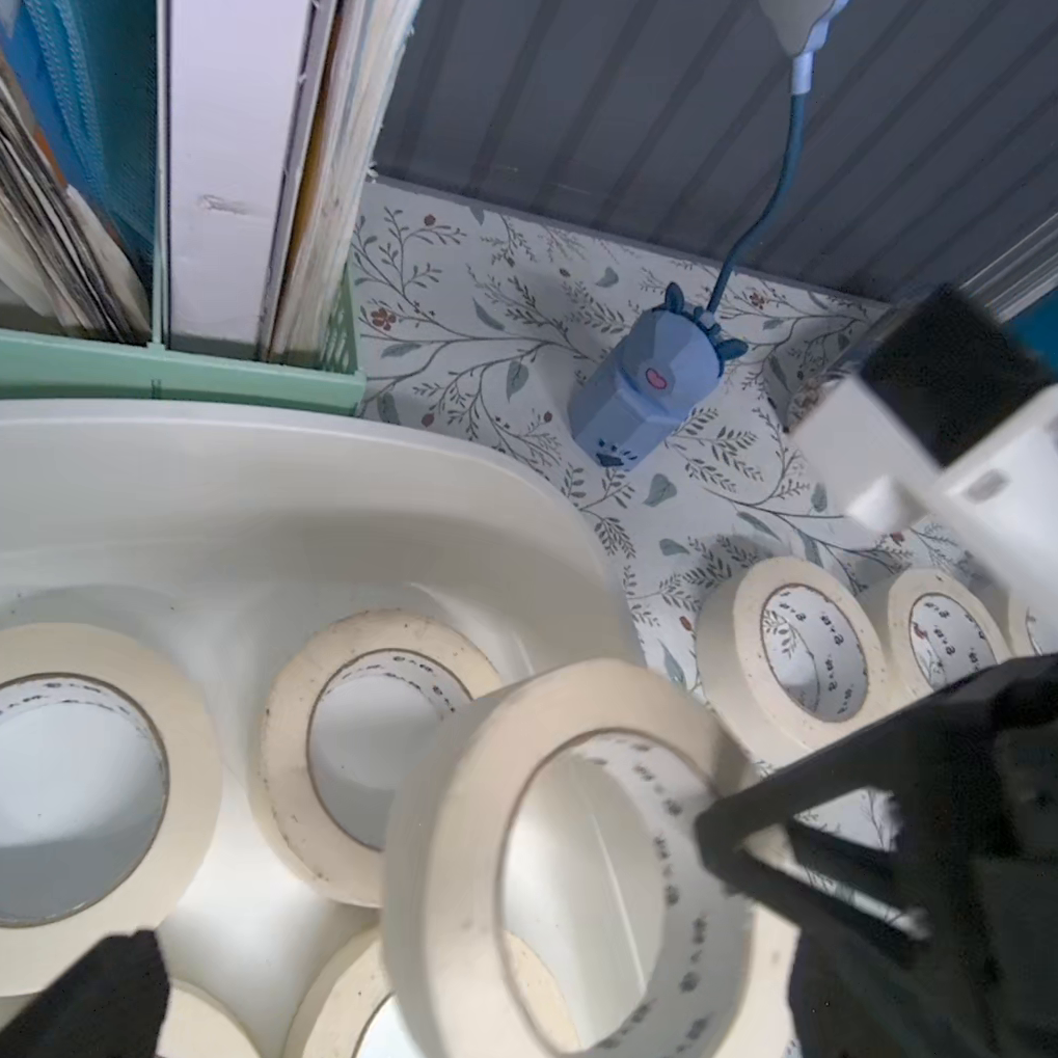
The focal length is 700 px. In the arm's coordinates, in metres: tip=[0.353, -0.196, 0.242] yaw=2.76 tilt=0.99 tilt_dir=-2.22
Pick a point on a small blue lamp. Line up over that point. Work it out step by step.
Small blue lamp: pixel (649, 392)
Where the gripper would land: (258, 956)
Error right in the picture ≈ 0.175 m
Error up in the picture ≈ 0.271 m
Picture right, in the arm's axes = (cos(yaw), sin(yaw)) = (cos(2.76), sin(2.76)) = (-0.928, 0.372)
Picture up, in the arm's axes = (-sin(yaw), cos(yaw)) = (-0.372, -0.928)
Move = error right × picture right + error up × picture up = 0.175 × (-0.928, 0.372) + 0.271 × (-0.372, -0.928) = (-0.263, -0.186) m
New position = tip + move = (0.353, -0.196) + (-0.263, -0.186) = (0.090, -0.382) m
Distance to move = √((-0.263)² + (-0.186)²) = 0.322 m
Lined up to begin with (within 0.02 m)? 0.322 ≥ 0.02, so no
